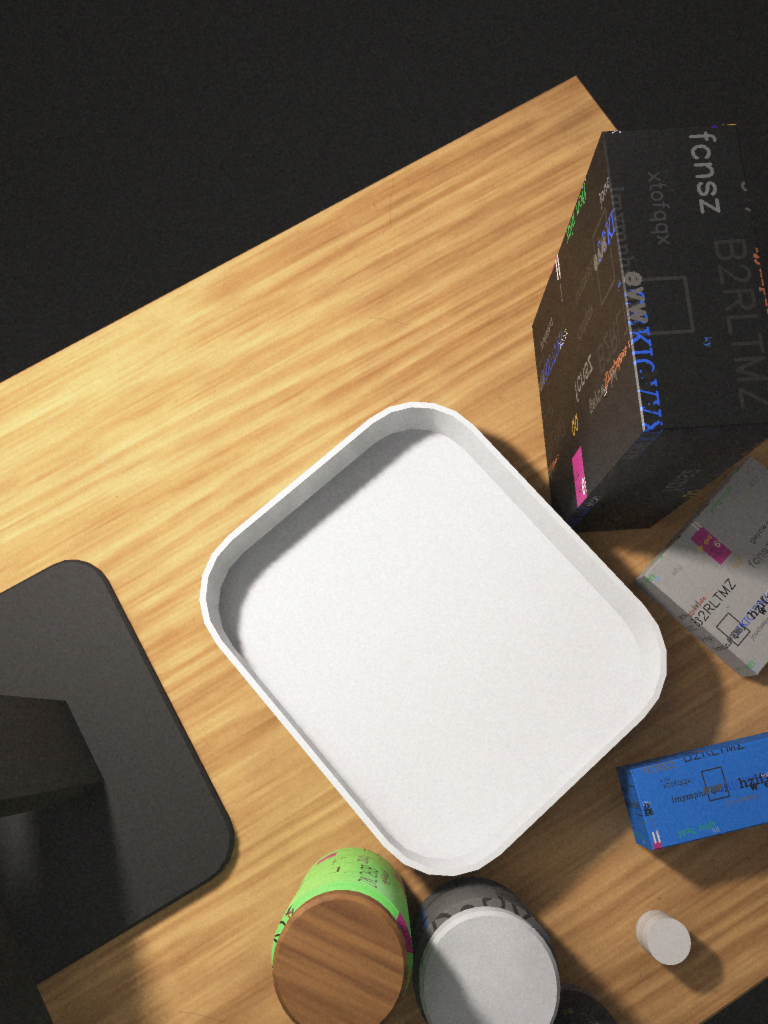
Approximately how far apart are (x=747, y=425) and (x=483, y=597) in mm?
232

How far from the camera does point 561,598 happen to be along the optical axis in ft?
1.908

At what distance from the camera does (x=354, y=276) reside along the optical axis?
63.8 cm

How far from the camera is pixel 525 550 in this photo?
58.9 cm

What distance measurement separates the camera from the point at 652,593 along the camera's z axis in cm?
57.5

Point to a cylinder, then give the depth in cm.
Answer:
(663, 937), 51.4 cm

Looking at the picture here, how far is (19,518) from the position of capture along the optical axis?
59.8cm

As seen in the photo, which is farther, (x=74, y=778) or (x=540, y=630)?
(x=540, y=630)

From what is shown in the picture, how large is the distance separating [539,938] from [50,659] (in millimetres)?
331

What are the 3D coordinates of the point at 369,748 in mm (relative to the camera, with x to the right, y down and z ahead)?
(-9, 146, 560)

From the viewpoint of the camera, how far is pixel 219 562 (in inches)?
21.90

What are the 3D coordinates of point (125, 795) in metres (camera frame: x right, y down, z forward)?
(-0.156, 0.171, 0.547)

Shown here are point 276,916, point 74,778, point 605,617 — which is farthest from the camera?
point 605,617

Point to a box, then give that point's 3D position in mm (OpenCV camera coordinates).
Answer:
(721, 571), at (209, 37, 560)

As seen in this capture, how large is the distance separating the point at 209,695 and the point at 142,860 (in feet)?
0.337

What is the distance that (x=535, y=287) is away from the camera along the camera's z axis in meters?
0.636

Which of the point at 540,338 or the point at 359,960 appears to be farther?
the point at 540,338

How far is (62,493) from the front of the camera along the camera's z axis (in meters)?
0.602

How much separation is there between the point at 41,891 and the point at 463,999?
258mm
